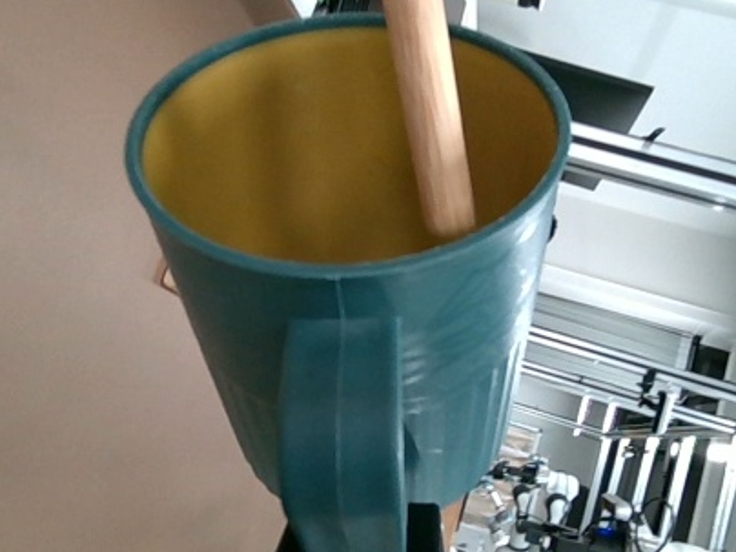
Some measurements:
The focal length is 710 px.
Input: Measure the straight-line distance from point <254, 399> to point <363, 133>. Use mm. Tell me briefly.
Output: The estimated distance from point <363, 133> to point <254, 399> is 69 mm.
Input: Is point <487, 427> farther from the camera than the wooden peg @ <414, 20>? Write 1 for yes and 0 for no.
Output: 1
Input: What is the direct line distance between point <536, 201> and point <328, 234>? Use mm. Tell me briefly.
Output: Point <536, 201> and point <328, 234> sit about 79 mm from each other.
